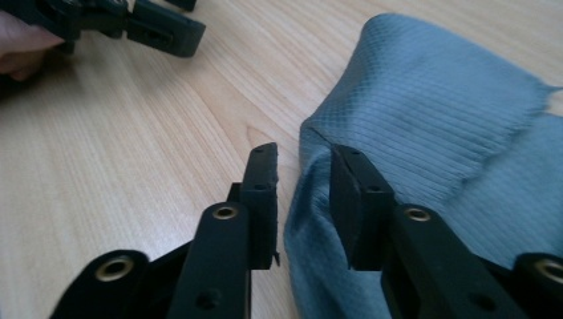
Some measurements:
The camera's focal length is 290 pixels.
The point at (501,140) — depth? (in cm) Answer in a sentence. I'd estimate 12.1 centimeters.
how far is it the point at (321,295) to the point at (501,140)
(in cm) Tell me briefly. Roughly 9.9 centimeters in a straight line.
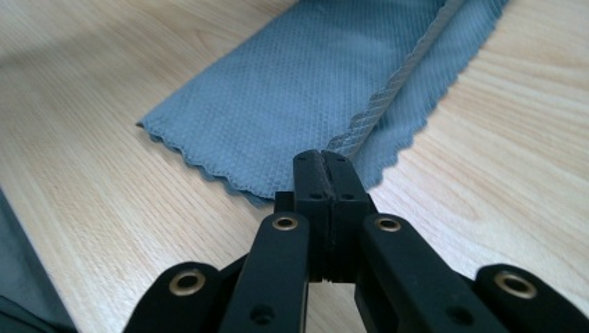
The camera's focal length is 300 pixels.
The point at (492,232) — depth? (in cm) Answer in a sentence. I'd estimate 12.0 centimeters.
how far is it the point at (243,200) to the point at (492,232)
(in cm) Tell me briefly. Roughly 10.3 centimeters in a straight line.
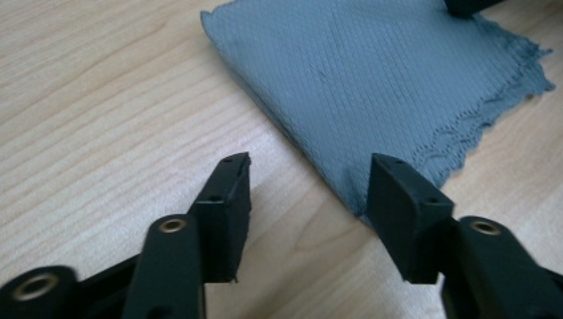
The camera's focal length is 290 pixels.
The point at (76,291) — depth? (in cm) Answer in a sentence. I'd estimate 5.4 centimeters.
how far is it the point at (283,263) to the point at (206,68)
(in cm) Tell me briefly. Roughly 9.5 centimeters in a straight line.
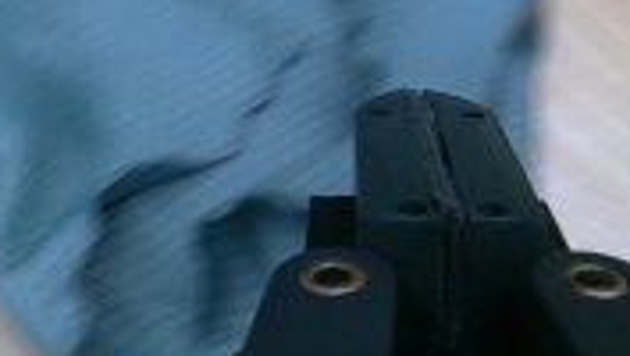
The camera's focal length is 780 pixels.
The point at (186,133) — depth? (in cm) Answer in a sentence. I'd estimate 14.8 centimeters.
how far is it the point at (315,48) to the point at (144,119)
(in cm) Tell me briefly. Roughly 3.7 centimeters in a straight line.
